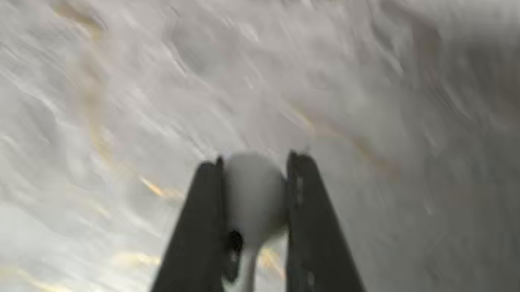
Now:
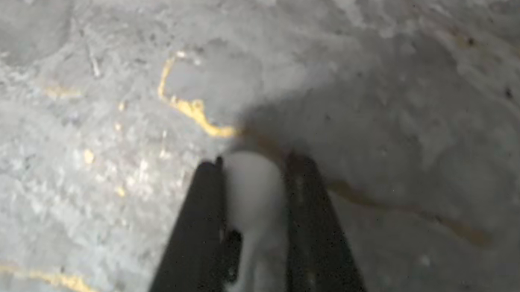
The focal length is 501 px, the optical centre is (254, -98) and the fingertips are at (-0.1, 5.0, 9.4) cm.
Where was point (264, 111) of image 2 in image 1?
[344, 116]
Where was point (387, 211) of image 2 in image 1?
[409, 178]
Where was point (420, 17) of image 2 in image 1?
[434, 74]
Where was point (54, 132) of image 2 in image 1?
[219, 116]
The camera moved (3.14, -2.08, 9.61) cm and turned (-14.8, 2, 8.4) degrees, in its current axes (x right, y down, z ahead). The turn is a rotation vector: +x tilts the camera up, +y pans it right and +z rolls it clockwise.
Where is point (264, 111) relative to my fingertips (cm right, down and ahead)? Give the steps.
In image 1: (344, 116)
Lens distortion: small
With the camera's turn undone = (344, 116) rotated by (14.8, -2, -8.4) degrees = (340, -38)
Shift in y = -38 - 111 = -149 px
Pixels from centre = -38 - (-98) = 60 px
Depth = (focal length * move down - pixels from centre * move ahead) / shift = (501 * (-2.08) - 60 * 9.61) / (-149) = (-1042.08 - 576.6) / (-149) = -1618.68 / (-149) = 10.9 cm
Right of the camera ~ 0.2 cm
Down from the camera ~ 4.3 cm
From the fingertips = (right, down, depth) - fingertips = (0.2, 4.3, 10.9) - (-0.1, 5.0, 9.4) = (0.3, -0.7, 1.5) cm
Between the fingers? no
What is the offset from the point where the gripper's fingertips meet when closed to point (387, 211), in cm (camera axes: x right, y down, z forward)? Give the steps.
In image 1: (409, 178)
Lens distortion: small
With the camera's turn undone = (409, 178) rotated by (14.8, -2, -8.4) degrees = (403, 5)
Shift in y = 5 - 211 = -206 px
Pixels from centre = 5 - (-98) = 103 px
Depth = (focal length * move down - pixels from centre * move ahead) / shift = (501 * (-2.08) - 103 * 9.61) / (-206) = (-1042.08 - 989.83) / (-206) = -2031.91 / (-206) = 9.9 cm
Right of the camera ~ 2.6 cm
Down from the camera ~ 5.7 cm
From the fingertips = (right, down, depth) - fingertips = (2.6, 5.7, 9.9) - (-0.1, 5.0, 9.4) = (2.7, 0.7, 0.5) cm
Between the fingers? maybe
